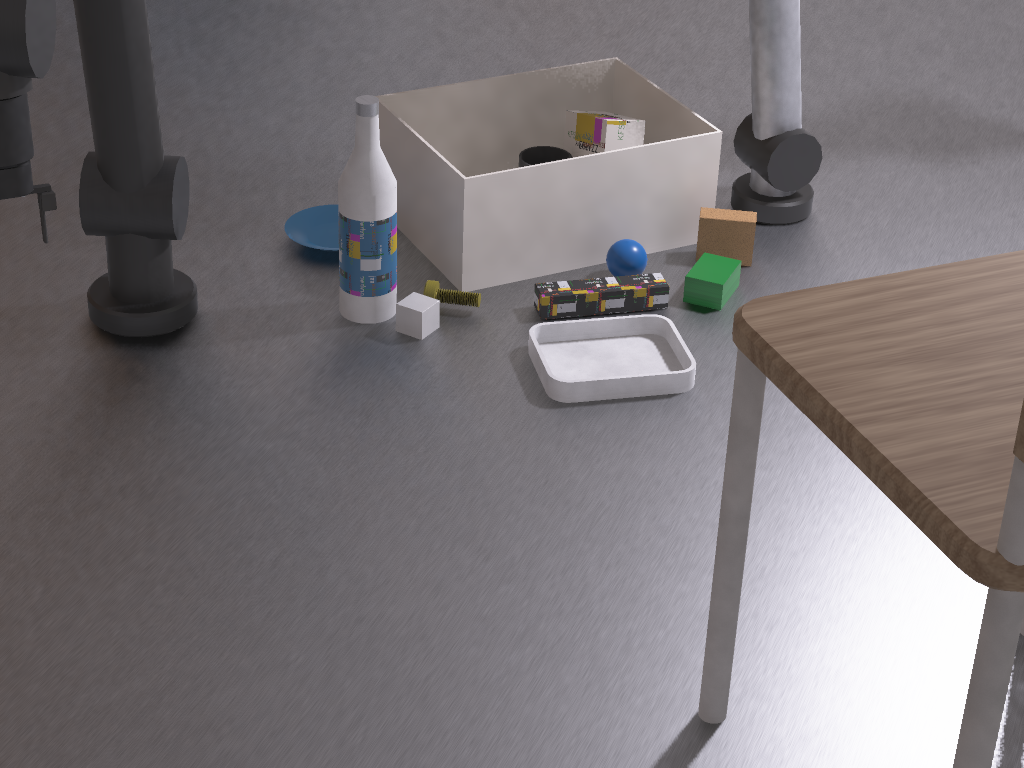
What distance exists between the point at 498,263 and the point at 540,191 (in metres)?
0.11

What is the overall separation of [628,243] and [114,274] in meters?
0.69

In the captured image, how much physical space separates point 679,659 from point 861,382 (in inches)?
20.23

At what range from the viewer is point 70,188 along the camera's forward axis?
288.6 cm

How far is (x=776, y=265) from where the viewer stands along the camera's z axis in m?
2.75

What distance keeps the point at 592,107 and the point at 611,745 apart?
133.4 centimetres

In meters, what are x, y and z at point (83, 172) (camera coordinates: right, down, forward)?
(-0.536, -0.265, 2.440)

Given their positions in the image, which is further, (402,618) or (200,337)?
(200,337)

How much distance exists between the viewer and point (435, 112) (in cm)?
284.4

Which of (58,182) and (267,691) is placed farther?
(58,182)

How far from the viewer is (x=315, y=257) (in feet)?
8.94

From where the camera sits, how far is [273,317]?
257.5 centimetres

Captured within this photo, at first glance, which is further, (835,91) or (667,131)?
(835,91)

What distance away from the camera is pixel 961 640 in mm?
2037

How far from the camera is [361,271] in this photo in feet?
8.30

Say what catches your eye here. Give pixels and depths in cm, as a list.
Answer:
- bottle [367,224]: 249.4 cm
- tray [611,358]: 250.7 cm

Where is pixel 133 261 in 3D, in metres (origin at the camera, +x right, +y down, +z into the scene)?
(-0.483, -0.156, 2.490)

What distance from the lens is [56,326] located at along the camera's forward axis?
2535mm
